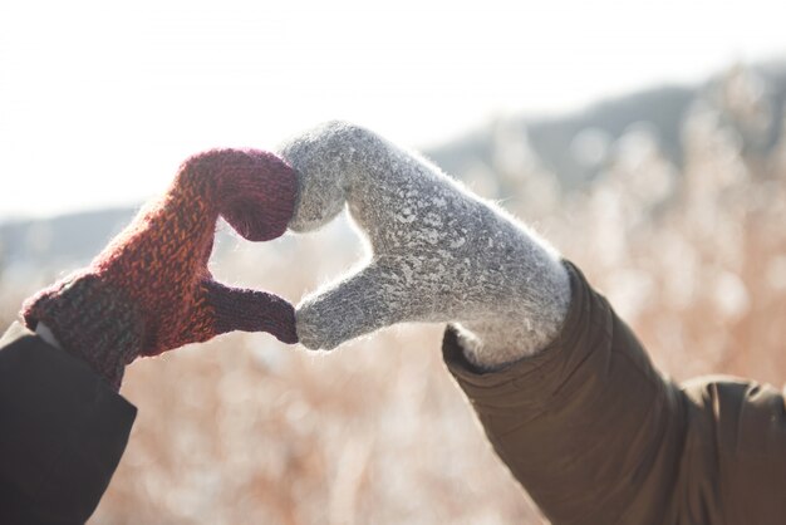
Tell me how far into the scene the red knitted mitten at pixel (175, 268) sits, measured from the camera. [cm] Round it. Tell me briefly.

The depth is 57 cm.

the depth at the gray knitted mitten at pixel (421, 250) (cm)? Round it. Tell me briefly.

About 61 cm from the camera.

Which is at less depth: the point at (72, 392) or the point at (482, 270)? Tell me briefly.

Should be the point at (72, 392).

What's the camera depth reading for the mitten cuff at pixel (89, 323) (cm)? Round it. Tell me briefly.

Maybe 54 cm.

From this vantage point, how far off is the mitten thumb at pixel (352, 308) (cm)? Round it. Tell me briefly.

About 61 cm.

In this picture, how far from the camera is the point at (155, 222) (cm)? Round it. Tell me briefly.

Roughly 57 cm.

